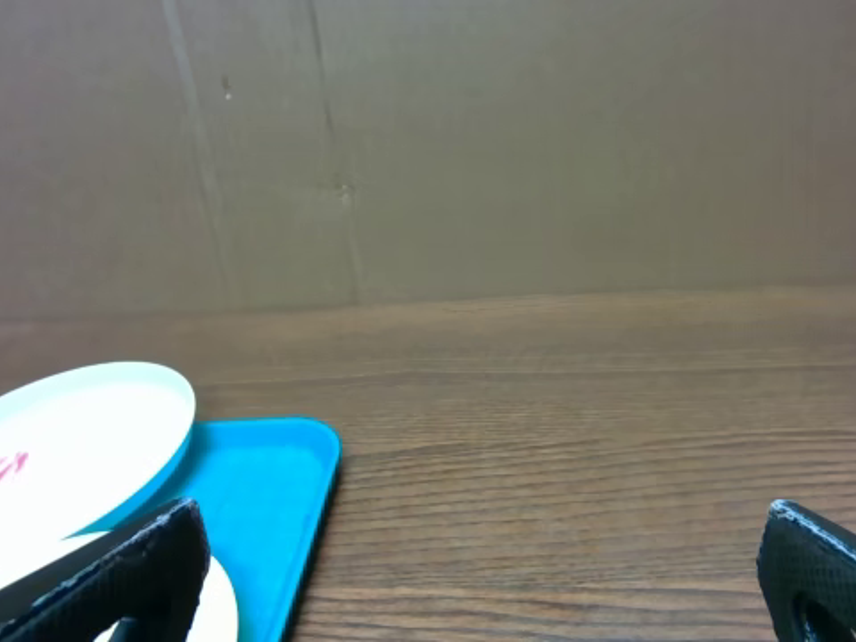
**If you guide a person sharing the camera's view toward the turquoise tray located at x=257, y=469 by clock directions, with 12 straight ahead, is it closer to 3 o'clock or 9 o'clock?**
9 o'clock

**Which way, right or left, should the robot turn its wrist to bring the white plate located at x=47, y=462 to the middle of the picture?**
left

**To move the turquoise tray located at x=257, y=469 toward the middle of the image, do I slide it left or right?**
right

